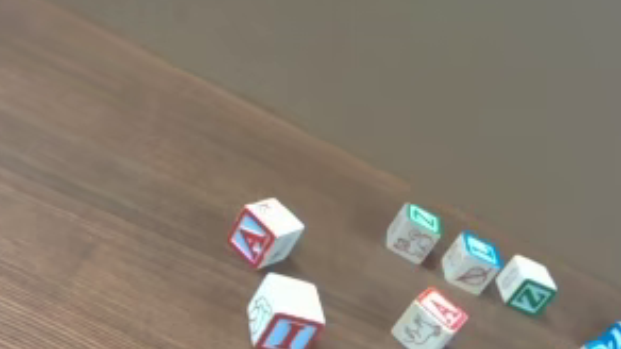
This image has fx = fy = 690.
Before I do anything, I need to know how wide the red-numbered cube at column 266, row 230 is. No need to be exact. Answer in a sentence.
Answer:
The width across the red-numbered cube at column 266, row 230 works out to 39 mm.
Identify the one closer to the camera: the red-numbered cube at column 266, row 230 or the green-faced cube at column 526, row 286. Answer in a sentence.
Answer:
Checking the red-numbered cube at column 266, row 230 against the green-faced cube at column 526, row 286, the one with less depth is the red-numbered cube.
